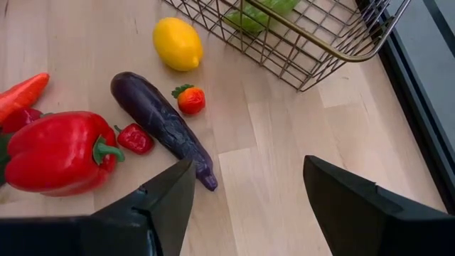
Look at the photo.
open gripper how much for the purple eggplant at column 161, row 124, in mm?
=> Around 35 millimetres
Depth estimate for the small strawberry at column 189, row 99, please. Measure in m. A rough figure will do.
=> Around 0.26 metres
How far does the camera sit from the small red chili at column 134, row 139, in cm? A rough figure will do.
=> Around 25 centimetres
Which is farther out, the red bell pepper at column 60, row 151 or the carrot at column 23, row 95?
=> The carrot
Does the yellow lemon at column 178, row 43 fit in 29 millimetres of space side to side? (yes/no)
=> No
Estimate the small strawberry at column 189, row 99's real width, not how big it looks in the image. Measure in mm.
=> Around 32 millimetres
